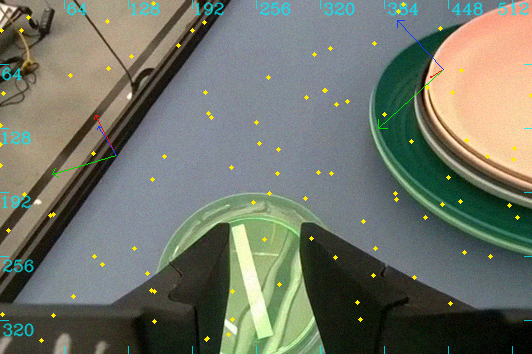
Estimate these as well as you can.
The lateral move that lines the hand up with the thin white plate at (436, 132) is 13.9 centimetres right.
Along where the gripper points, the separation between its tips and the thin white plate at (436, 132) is 14.6 centimetres.
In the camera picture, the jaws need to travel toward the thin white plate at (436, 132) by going up.
